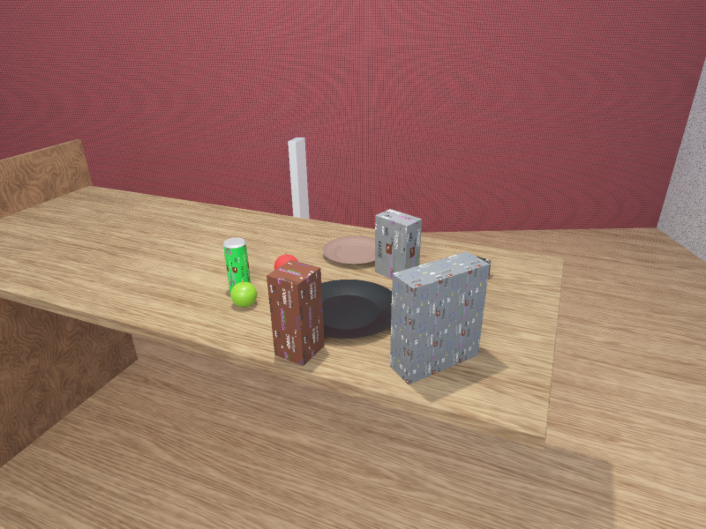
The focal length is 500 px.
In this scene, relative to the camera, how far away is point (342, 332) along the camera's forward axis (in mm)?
1050

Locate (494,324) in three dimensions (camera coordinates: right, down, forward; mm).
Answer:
(306, 131, 1088)

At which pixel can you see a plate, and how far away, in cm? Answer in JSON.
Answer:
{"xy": [355, 309], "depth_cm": 114.4}

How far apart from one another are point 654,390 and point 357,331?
5.664ft

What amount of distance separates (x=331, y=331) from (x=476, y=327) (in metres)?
0.296

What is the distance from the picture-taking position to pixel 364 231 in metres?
1.543

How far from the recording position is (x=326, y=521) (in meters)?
1.620

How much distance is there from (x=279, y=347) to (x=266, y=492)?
970 mm

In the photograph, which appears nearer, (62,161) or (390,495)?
(390,495)

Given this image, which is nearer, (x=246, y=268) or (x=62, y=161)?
(x=246, y=268)

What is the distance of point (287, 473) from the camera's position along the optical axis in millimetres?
1786

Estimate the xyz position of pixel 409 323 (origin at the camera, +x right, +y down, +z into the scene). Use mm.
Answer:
(96, 101, 865)

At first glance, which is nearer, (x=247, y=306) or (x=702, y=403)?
(x=247, y=306)

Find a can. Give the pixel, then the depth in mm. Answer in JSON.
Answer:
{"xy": [236, 261], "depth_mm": 1162}

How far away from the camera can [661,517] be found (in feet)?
5.313

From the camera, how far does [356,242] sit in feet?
4.758

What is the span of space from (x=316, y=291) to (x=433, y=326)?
0.747ft

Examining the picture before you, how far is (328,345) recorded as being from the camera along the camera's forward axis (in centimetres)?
103.1

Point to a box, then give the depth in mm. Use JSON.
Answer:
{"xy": [396, 242], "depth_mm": 1216}

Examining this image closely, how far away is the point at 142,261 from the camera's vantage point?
1.380m
